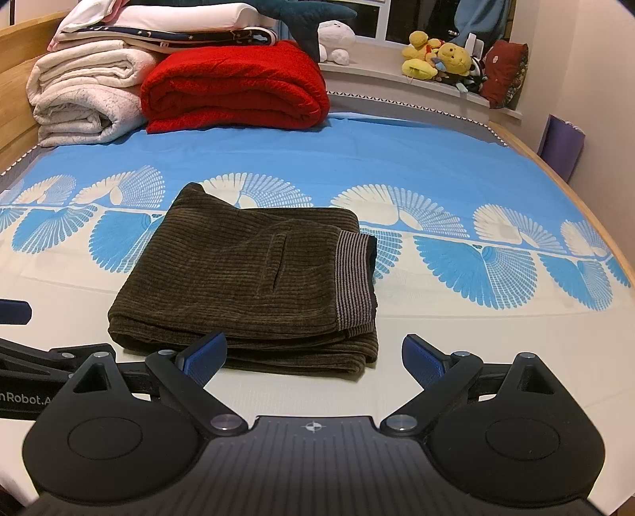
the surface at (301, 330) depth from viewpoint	30.3 cm
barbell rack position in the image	not in the image
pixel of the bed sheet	(436, 167)
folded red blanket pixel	(234, 87)
